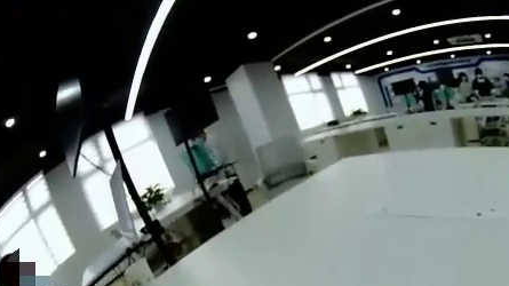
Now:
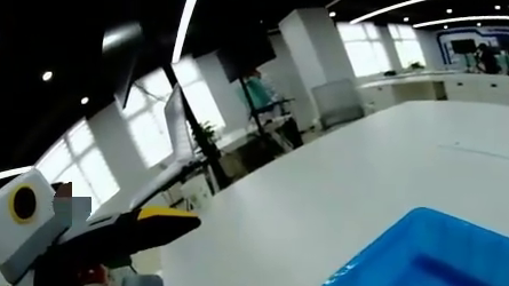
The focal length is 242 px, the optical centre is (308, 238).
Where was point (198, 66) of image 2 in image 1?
[149, 125]
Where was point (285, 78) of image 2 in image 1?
[231, 137]
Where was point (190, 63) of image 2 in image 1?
[142, 121]
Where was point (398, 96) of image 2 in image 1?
[339, 148]
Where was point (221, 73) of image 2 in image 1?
[168, 135]
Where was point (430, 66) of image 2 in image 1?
[372, 111]
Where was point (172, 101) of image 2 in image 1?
[116, 174]
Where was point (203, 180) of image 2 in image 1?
[145, 264]
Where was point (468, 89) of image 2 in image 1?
[408, 132]
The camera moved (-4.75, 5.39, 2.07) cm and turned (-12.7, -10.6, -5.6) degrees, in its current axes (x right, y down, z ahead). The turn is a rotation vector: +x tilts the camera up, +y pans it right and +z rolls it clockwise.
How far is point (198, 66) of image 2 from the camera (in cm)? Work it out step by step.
Same point in image 1: (149, 125)
Lens distortion: too large to triangulate
Estimated depth ≈ 310.4 cm
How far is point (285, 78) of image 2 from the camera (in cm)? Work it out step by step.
Same point in image 1: (231, 137)
Lens distortion: too large to triangulate
Estimated depth ≈ 383.4 cm
